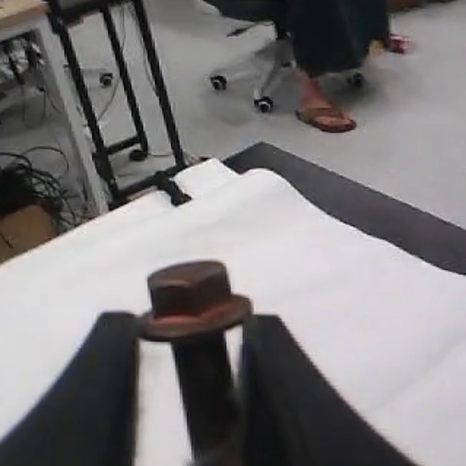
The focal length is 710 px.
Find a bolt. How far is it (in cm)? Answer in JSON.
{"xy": [193, 288], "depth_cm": 11.3}
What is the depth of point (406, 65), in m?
2.877
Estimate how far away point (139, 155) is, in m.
2.655
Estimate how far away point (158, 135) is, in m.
2.766
